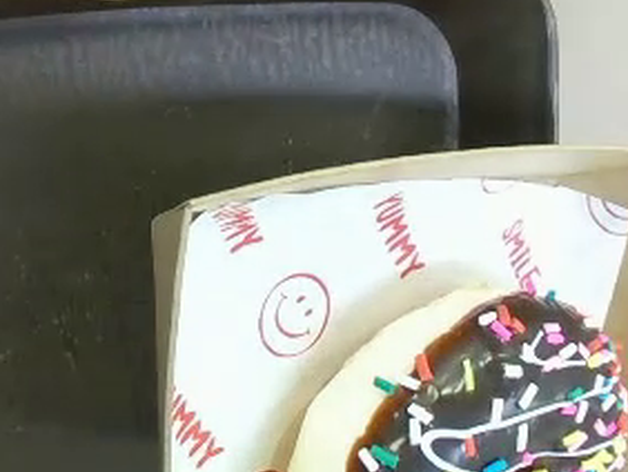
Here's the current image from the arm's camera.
> closest to cam between point 617,25 and point 214,136?
Point 214,136.
> how far away is point 16,254 from the camera in this shot
8.2 in.
> Would you say point 373,10 or point 528,190 is farther from the camera?
Point 373,10.
